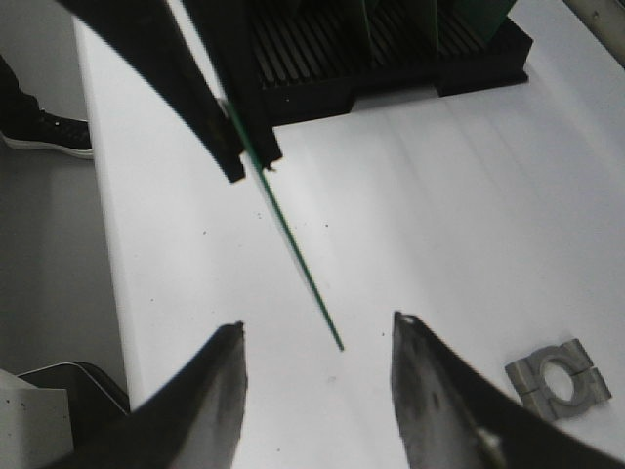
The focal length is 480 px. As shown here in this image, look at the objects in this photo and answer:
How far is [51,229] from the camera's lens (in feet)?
3.83

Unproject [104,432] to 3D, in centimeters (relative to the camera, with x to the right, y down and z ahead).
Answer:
(-3.0, 3.1, 7.1)

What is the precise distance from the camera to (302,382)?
281mm

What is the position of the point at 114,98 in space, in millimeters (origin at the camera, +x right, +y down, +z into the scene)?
(-150, -97, 374)

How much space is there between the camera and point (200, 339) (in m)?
0.29

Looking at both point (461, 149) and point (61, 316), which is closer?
point (461, 149)

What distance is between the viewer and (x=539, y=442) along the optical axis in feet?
0.21

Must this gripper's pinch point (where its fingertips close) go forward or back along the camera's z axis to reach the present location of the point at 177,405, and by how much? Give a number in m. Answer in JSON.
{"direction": "back", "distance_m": 0.038}

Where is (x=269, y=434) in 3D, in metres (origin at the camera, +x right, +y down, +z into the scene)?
(-0.022, 0.115, 0.264)

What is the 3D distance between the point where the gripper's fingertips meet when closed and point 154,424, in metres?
0.05

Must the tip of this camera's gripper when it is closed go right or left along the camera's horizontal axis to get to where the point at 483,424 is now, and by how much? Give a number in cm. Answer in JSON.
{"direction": "right", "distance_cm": 2.2}

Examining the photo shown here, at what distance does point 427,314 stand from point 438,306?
1.0 cm

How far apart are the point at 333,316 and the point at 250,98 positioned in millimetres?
202

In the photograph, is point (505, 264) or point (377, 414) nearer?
point (377, 414)

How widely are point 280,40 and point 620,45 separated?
0.34 metres

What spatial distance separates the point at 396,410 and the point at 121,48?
10.6cm

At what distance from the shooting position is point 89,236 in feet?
3.84

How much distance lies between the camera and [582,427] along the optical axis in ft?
0.95

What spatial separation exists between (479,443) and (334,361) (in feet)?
0.76

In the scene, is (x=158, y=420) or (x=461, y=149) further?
(x=461, y=149)

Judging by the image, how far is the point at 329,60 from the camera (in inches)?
14.96

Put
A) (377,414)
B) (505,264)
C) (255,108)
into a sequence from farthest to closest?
(505,264) > (377,414) > (255,108)

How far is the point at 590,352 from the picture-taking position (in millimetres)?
315

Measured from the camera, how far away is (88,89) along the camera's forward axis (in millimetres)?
375

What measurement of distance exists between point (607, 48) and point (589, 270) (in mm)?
267

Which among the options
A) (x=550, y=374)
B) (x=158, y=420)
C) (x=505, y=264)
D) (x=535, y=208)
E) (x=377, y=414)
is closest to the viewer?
(x=158, y=420)

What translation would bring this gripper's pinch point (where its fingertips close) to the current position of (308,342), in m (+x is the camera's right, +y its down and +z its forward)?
(-0.004, 0.041, 0.177)
